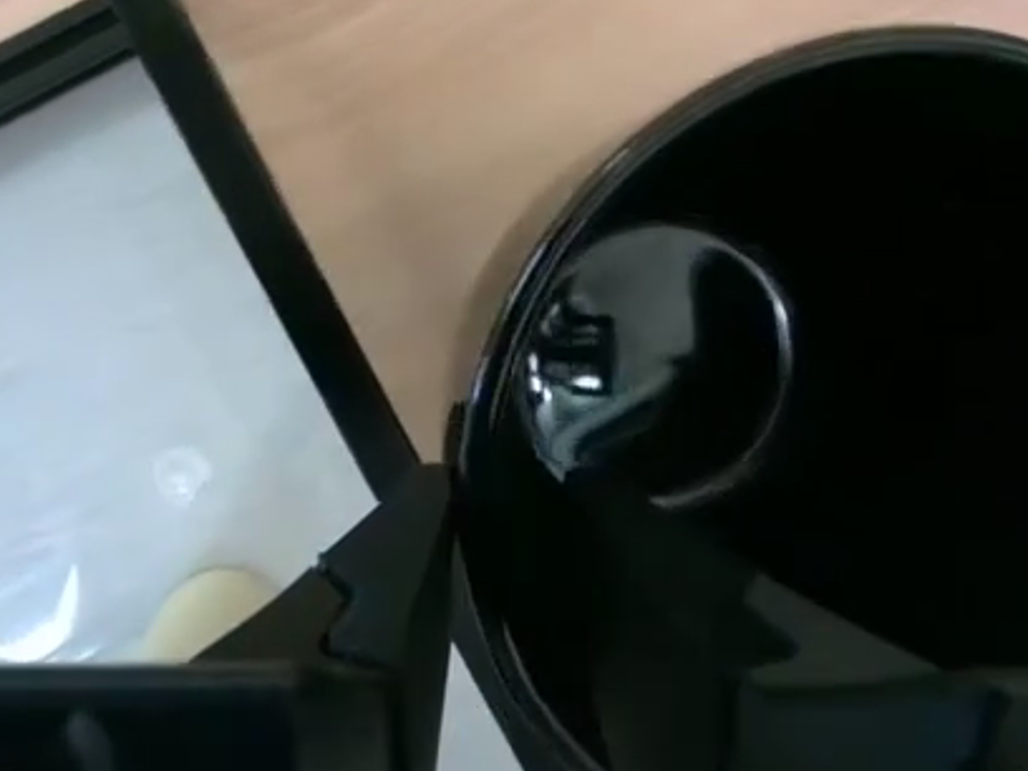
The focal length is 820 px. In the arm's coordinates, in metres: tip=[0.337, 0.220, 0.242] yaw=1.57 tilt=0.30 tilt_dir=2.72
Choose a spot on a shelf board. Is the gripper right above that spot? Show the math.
Shelf board: pixel (457, 102)
Where the gripper would land: (513, 500)
Offset right in the image ≈ 0.004 m
Offset up in the image ≈ 0.071 m
Image right, in the arm's axes = (cos(yaw), sin(yaw)) = (cos(1.57), sin(1.57)) = (0.001, 1.000)
Image up, in the arm's axes = (-sin(yaw), cos(yaw)) = (-1.000, 0.001)
Move = offset right × image right + offset up × image up = 0.004 × (0.001, 1.000) + 0.071 × (-1.000, 0.001) = (-0.071, 0.004) m
Target = tip + move = (0.337, 0.220) + (-0.071, 0.004) = (0.266, 0.224) m
Length of the move = √((-0.071)² + 0.004²) = 0.071 m
Lined up (within 0.02 m)? 0.071 ≥ 0.02, so no
